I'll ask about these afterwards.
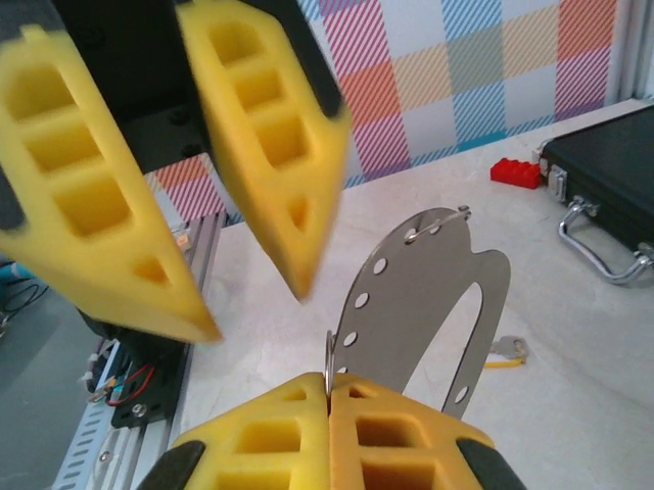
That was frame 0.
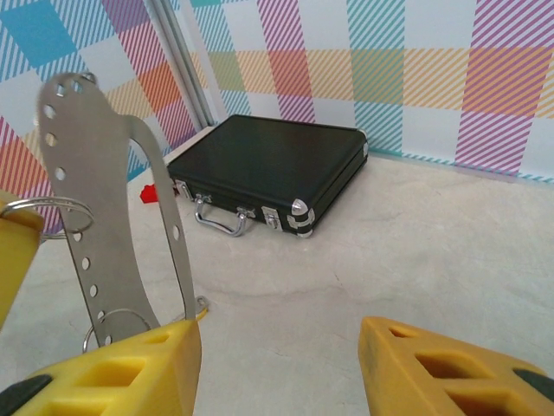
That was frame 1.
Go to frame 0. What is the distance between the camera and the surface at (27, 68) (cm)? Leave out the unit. 7.2
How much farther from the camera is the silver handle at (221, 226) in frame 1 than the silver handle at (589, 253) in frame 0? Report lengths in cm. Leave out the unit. 12.4
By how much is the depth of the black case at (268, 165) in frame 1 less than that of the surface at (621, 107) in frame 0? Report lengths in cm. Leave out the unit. 10.1
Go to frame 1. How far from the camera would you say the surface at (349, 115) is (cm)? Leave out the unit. 62.2
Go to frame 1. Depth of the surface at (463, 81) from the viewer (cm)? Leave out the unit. 47.2
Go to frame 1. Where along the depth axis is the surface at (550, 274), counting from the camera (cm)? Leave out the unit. 35.9
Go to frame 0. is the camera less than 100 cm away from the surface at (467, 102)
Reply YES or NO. YES
